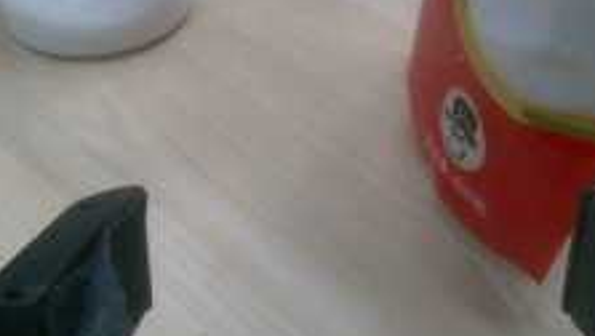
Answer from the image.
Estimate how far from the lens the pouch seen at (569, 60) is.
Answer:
115 mm
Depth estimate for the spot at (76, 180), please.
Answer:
188 mm
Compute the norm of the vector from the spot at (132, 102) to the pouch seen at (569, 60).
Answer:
151 mm
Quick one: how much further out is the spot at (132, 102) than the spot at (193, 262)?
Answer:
46 mm
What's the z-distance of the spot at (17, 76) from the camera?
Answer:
221 mm
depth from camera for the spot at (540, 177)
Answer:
136 mm
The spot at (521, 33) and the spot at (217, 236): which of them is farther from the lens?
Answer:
the spot at (217, 236)
